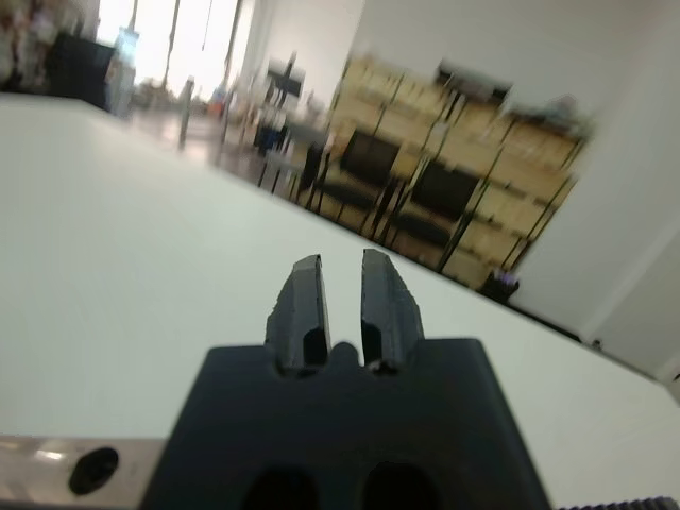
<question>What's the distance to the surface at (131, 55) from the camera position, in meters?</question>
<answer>3.139 m</answer>
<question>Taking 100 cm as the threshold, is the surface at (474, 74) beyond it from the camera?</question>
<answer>yes</answer>
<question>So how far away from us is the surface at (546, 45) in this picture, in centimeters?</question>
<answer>248.6 cm</answer>
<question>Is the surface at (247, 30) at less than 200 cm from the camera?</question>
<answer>no</answer>
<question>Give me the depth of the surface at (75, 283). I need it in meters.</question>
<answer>0.274 m</answer>
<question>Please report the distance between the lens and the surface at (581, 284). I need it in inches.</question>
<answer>98.3 in</answer>
